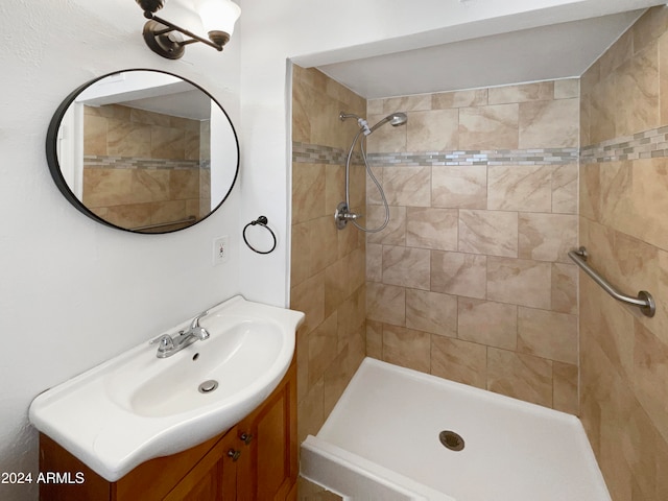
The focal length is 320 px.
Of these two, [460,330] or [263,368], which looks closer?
[263,368]

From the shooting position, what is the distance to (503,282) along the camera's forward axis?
2.11m

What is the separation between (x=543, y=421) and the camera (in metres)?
2.00

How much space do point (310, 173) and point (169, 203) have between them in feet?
2.31

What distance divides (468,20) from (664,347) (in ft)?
4.14

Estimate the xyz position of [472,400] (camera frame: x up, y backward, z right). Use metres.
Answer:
(-1.02, -2.19, 0.94)

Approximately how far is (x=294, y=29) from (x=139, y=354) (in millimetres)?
1449

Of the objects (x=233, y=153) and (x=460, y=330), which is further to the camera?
(x=460, y=330)

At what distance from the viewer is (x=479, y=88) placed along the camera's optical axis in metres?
2.05

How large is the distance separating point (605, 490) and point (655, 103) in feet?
5.66

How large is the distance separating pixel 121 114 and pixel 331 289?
4.38ft

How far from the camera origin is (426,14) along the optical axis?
116 cm

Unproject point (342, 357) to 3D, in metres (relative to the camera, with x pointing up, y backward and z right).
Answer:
(-0.73, -2.18, 0.06)

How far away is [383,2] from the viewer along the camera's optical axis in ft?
4.01

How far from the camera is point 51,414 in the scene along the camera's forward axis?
85cm

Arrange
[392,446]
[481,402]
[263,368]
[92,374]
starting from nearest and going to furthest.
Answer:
[92,374]
[263,368]
[392,446]
[481,402]

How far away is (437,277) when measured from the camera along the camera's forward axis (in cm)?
229

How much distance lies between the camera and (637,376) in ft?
3.97

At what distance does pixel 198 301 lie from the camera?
4.61ft

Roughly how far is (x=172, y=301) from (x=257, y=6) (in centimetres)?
136

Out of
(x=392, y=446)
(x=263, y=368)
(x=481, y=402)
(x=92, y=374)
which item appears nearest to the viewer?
(x=92, y=374)

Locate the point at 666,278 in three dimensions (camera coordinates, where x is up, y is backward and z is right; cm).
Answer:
(-9, -102, 106)

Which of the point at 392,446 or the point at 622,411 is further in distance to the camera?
the point at 392,446
